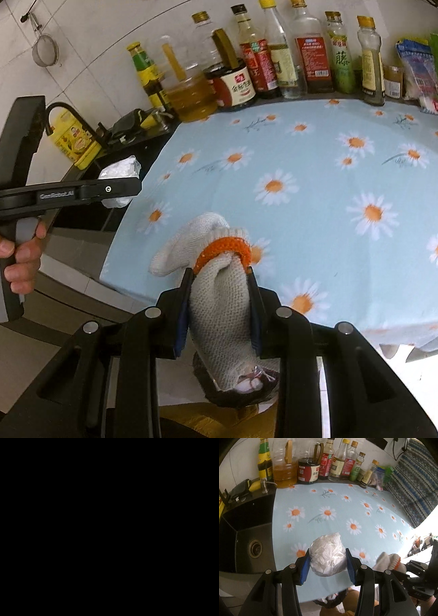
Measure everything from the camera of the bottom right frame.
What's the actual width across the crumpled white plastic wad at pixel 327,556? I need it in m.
approximately 0.043 m

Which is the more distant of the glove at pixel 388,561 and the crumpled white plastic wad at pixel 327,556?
the glove

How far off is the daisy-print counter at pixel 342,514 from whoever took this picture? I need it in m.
approximately 0.291 m

